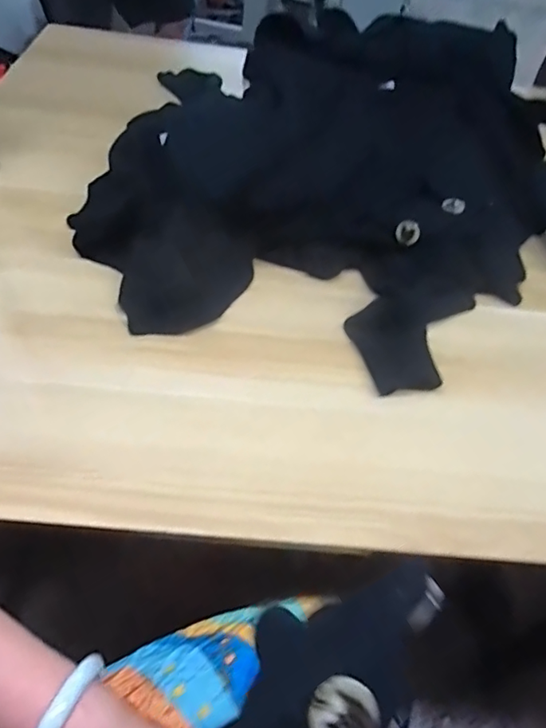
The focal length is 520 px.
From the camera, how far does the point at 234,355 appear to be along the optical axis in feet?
1.85

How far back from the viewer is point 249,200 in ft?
2.00

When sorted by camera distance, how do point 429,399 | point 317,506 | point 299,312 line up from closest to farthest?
point 317,506 < point 429,399 < point 299,312

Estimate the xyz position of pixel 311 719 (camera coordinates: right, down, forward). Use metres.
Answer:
(0.015, 0.140, 0.211)

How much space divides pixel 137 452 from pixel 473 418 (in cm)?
33.5

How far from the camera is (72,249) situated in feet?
2.07

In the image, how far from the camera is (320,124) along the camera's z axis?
0.62 metres

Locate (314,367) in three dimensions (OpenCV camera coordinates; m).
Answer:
(0.045, 0.004, 0.560)

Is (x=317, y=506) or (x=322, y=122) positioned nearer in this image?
(x=317, y=506)

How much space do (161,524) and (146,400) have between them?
0.13 meters

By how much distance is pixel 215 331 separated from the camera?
579 mm

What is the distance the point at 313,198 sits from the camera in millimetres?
616

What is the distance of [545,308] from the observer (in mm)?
641

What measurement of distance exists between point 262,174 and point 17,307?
310 millimetres

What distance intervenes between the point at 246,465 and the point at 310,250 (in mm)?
281

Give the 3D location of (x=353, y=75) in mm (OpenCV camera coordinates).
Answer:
(100, -358, 636)

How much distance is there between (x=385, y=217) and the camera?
2.053ft

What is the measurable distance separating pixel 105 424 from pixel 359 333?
0.933 ft

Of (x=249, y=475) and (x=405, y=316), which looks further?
(x=405, y=316)

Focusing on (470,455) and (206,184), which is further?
(206,184)

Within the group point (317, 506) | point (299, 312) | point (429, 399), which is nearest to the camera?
point (317, 506)

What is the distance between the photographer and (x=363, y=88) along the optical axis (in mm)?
635

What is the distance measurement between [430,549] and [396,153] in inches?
18.10
